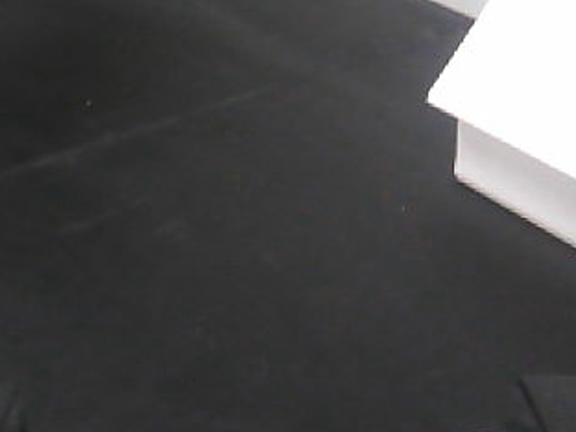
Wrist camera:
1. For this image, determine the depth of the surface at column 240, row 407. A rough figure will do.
38 cm.
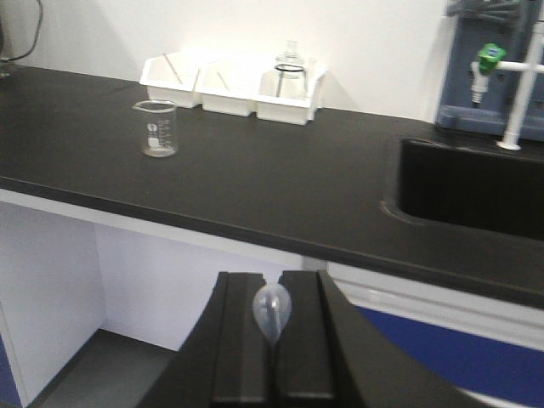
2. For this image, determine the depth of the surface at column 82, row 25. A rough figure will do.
138 cm.
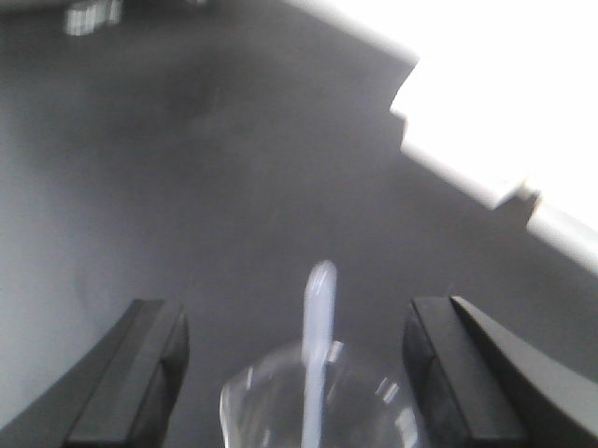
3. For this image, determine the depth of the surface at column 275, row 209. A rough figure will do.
44 cm.
